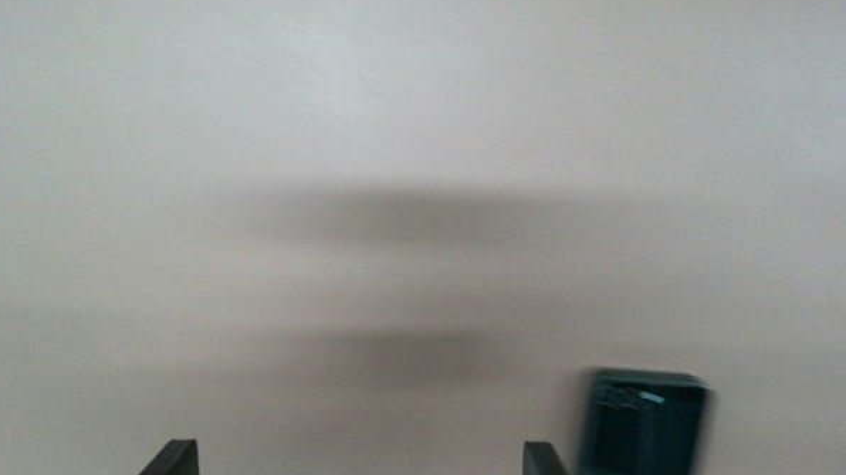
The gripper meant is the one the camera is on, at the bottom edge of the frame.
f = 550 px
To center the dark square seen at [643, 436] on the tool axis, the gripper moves 15.3 cm to the right and 6.1 cm down.
